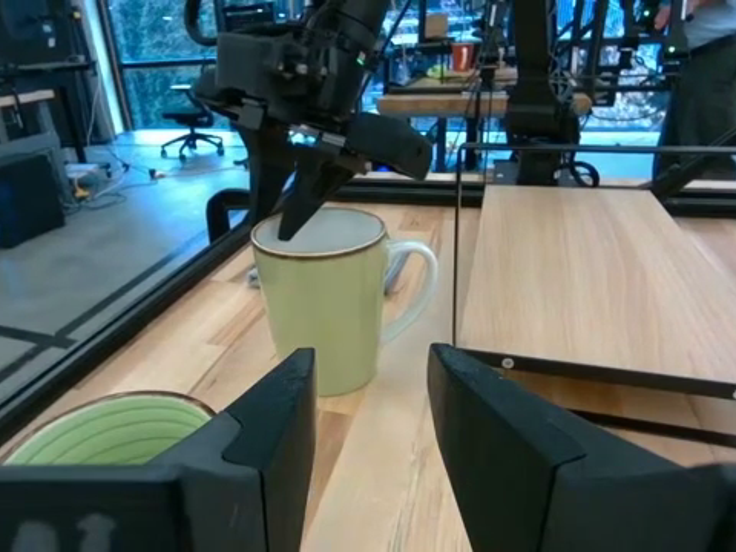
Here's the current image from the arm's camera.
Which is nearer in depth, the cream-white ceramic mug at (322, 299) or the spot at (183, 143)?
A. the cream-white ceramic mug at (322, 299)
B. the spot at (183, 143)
A
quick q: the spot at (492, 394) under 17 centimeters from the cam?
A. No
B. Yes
B
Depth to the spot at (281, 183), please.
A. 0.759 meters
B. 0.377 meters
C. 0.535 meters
B
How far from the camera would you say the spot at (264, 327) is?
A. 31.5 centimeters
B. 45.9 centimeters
B
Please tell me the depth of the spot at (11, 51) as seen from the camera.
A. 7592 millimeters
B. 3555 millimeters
B
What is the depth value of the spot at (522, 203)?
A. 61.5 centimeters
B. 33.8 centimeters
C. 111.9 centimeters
A
